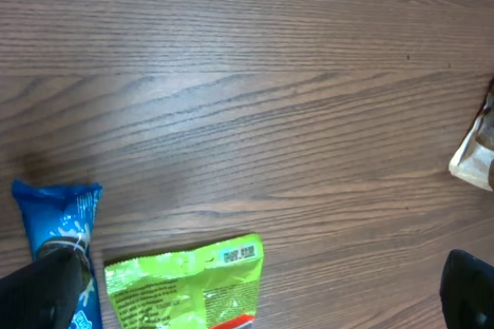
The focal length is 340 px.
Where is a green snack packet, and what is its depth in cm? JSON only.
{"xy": [183, 293], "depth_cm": 29.8}
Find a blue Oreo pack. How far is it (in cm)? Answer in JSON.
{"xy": [58, 208], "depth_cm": 24.9}
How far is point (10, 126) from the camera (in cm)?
26.2
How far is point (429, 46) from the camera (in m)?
0.41
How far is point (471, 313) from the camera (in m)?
0.08
